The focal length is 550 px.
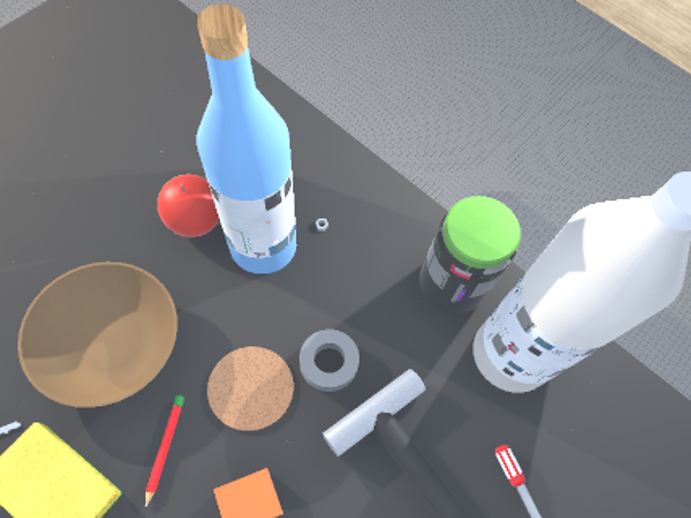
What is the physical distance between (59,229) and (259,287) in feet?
0.777

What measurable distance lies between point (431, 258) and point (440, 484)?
0.219 m

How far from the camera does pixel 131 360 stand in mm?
564

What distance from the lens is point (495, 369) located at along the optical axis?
54.5 cm

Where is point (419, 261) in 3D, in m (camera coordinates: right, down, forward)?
(0.086, 0.004, 0.635)

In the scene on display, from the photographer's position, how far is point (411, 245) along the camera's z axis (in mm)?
644

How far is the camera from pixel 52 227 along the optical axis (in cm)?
63.2

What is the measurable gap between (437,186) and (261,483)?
106.4cm

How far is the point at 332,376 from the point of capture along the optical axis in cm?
55.1

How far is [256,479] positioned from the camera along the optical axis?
0.501 meters

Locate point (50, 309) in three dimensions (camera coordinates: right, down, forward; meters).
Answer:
(-0.299, 0.053, 0.566)

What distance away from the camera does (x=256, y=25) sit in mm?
1654

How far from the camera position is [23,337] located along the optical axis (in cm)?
53.8

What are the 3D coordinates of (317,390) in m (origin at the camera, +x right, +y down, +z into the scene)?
(-0.028, 0.137, 0.563)

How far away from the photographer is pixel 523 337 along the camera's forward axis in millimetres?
466
